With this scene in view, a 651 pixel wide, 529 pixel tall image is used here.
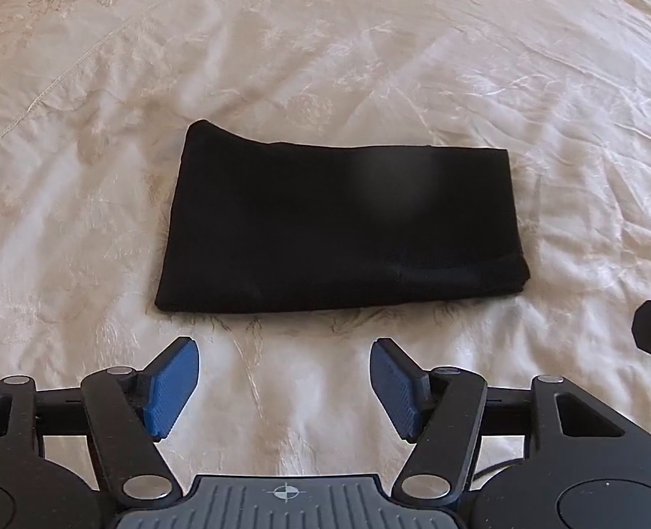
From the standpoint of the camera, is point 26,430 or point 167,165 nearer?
point 26,430

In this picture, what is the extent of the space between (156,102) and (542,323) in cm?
47.3

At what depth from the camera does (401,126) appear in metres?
0.488

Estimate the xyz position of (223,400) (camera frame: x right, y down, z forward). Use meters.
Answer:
(-0.074, 0.101, 0.333)

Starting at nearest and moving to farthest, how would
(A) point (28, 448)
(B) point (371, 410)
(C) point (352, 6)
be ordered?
(A) point (28, 448) → (B) point (371, 410) → (C) point (352, 6)

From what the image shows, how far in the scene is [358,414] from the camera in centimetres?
33.2

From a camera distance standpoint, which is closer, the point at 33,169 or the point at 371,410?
the point at 371,410

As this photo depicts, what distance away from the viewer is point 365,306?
1.259ft

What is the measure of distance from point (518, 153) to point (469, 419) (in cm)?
45.4

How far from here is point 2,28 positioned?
1.538 ft

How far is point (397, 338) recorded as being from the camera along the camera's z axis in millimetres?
375

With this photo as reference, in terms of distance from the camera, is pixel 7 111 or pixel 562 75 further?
pixel 562 75

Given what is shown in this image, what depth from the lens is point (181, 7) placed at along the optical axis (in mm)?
569

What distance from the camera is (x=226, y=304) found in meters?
0.370

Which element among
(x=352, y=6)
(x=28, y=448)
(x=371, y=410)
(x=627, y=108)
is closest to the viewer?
(x=28, y=448)

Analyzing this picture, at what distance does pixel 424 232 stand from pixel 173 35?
42.3cm

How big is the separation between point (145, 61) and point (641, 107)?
0.680 meters

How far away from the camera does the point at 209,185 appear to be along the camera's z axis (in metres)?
0.430

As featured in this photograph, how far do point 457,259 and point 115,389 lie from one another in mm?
336

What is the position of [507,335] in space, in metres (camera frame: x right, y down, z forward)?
(0.155, 0.062, 0.378)

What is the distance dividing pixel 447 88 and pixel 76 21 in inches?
19.12

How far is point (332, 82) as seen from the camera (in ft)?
1.713

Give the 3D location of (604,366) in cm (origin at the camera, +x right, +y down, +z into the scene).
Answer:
(25.2, 9.3, 36.3)
